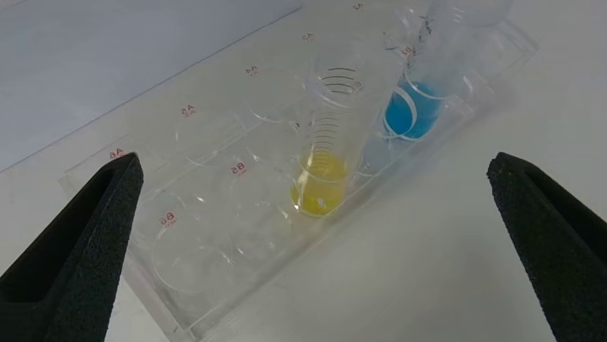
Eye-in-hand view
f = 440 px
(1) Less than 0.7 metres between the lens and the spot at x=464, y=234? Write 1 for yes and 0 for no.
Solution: 1
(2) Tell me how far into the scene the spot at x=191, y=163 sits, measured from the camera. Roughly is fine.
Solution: 0.26 metres
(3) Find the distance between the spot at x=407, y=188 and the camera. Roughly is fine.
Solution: 0.28 metres
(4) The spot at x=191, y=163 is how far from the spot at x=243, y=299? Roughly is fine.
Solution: 0.08 metres
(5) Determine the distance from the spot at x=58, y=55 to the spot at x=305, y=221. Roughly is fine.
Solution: 0.19 metres
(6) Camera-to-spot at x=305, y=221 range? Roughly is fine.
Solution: 0.26 metres
